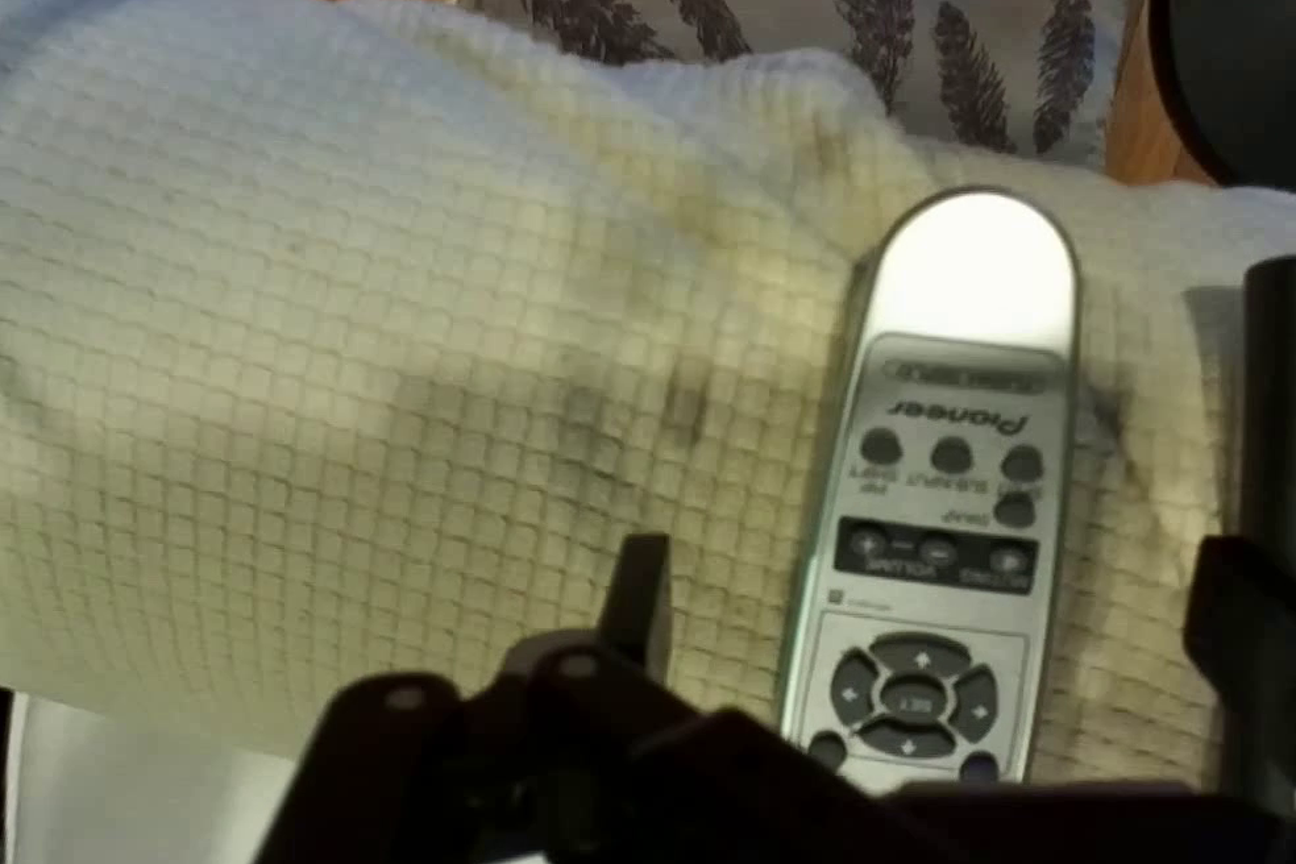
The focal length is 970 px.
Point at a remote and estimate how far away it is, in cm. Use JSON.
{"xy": [916, 649], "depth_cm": 17.3}
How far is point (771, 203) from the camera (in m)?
0.198
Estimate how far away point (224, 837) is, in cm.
43.5
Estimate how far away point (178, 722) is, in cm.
25.0
